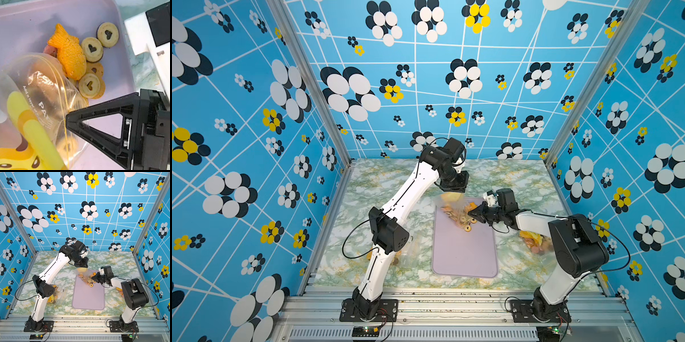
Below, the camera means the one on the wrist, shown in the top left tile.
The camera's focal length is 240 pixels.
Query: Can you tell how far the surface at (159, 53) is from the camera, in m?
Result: 0.209 meters
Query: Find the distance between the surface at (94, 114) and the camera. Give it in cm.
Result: 23.9 centimeters
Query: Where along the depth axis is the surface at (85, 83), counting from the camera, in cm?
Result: 31.0 centimeters
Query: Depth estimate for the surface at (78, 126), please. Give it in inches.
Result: 9.6 inches
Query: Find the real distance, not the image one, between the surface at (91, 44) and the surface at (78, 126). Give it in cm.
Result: 11.1 centimeters
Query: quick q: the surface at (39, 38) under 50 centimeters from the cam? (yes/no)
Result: yes
